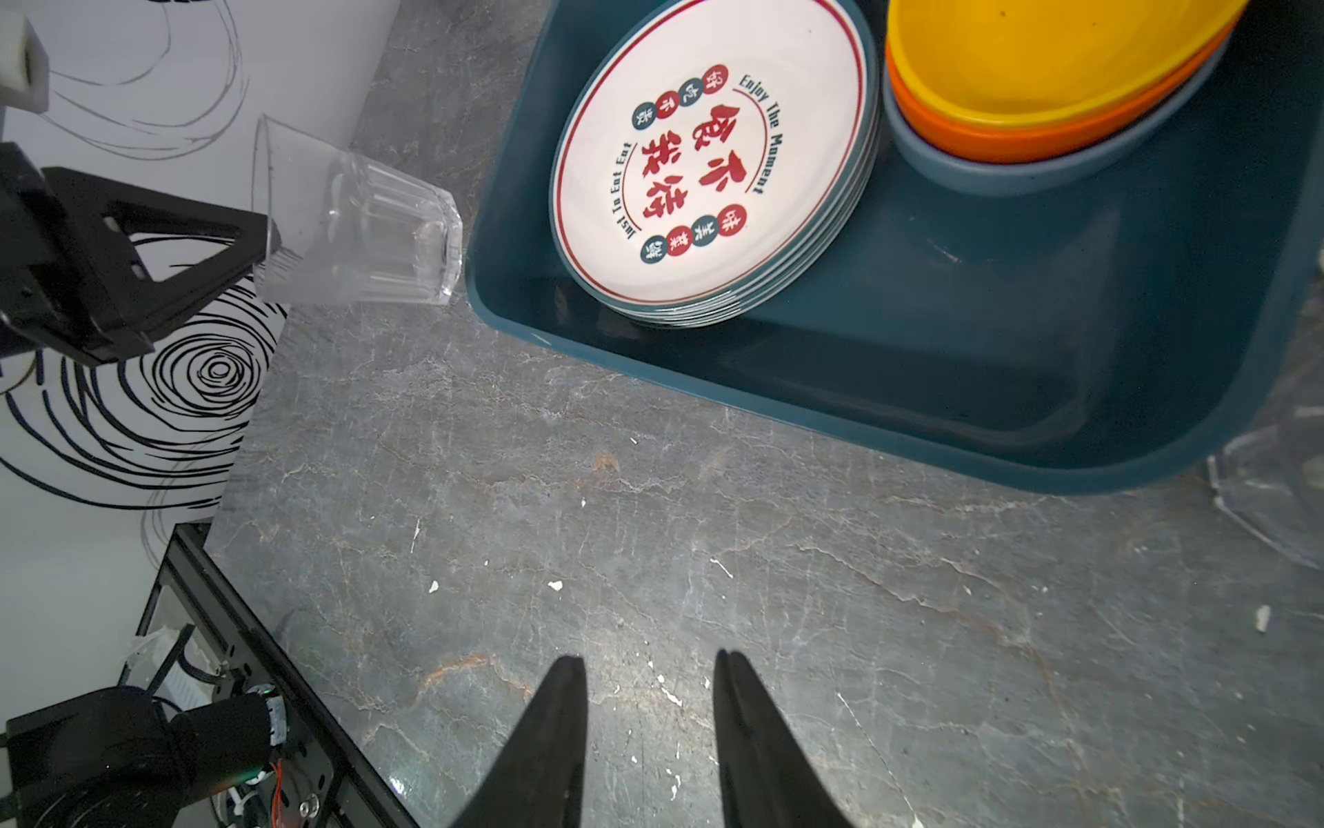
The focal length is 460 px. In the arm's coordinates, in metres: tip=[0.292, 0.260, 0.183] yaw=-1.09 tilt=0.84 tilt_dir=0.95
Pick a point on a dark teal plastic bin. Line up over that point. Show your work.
Dark teal plastic bin: at (1050, 340)
Spot straight below the gripper: (788, 593)
Gap right in the picture ~ 0.125 m
Gap up in the picture ~ 0.105 m
Picture right, in the arm's axes = (cos(yaw), sin(yaw)) = (cos(-1.09), sin(-1.09)) = (0.462, -0.887)
Picture up, in the arm's axes = (-sin(yaw), cos(yaw)) = (0.887, 0.462)
Move = gap right * picture right + gap up * picture up = 0.125 * (0.462, -0.887) + 0.105 * (0.887, 0.462) = (0.151, -0.062) m
Goal = tip + move = (0.292, 0.260) + (0.151, -0.062) = (0.443, 0.198) m
Length of the move = sqrt(0.151**2 + (-0.062)**2) = 0.163 m
Lined up to begin with (within 0.02 m)? 0.163 >= 0.02, so no
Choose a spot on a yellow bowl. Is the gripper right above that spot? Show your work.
Yellow bowl: at (1009, 64)
Spot straight below the gripper: (788, 593)
Gap right in the picture ~ 0.120 m
Gap up in the picture ~ 0.210 m
Picture right, in the arm's axes = (cos(yaw), sin(yaw)) = (cos(-1.09), sin(-1.09)) = (0.462, -0.887)
Picture up, in the arm's axes = (-sin(yaw), cos(yaw)) = (0.887, 0.462)
Move = gap right * picture right + gap up * picture up = 0.120 * (0.462, -0.887) + 0.210 * (0.887, 0.462) = (0.242, -0.009) m
Goal = tip + move = (0.292, 0.260) + (0.242, -0.009) = (0.534, 0.251) m
Length of the move = sqrt(0.242**2 + (-0.009)**2) = 0.242 m
Lined up (within 0.02 m)? 0.242 >= 0.02, so no
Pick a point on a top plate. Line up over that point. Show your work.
Top plate: at (714, 127)
Spot straight below the gripper: (788, 593)
Gap right in the picture ~ -0.016 m
Gap up in the picture ~ 0.252 m
Picture right, in the arm's axes = (cos(yaw), sin(yaw)) = (cos(-1.09), sin(-1.09)) = (0.462, -0.887)
Picture up, in the arm's axes = (-sin(yaw), cos(yaw)) = (0.887, 0.462)
Move = gap right * picture right + gap up * picture up = -0.016 * (0.462, -0.887) + 0.252 * (0.887, 0.462) = (0.216, 0.131) m
Goal = tip + move = (0.292, 0.260) + (0.216, 0.131) = (0.508, 0.391) m
Length of the move = sqrt(0.216**2 + 0.131**2) = 0.253 m
Lined up to begin with (within 0.02 m)? 0.253 >= 0.02, so no
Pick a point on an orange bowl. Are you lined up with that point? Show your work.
Orange bowl: at (967, 142)
Spot straight below the gripper: (788, 593)
Gap right in the picture ~ 0.097 m
Gap up in the picture ~ 0.171 m
Picture right, in the arm's axes = (cos(yaw), sin(yaw)) = (cos(-1.09), sin(-1.09)) = (0.462, -0.887)
Picture up, in the arm's axes = (-sin(yaw), cos(yaw)) = (0.887, 0.462)
Move = gap right * picture right + gap up * picture up = 0.097 * (0.462, -0.887) + 0.171 * (0.887, 0.462) = (0.196, -0.007) m
Goal = tip + move = (0.292, 0.260) + (0.196, -0.007) = (0.488, 0.253) m
Length of the move = sqrt(0.196**2 + (-0.007)**2) = 0.196 m
Lined up (within 0.02 m)? 0.196 >= 0.02, so no
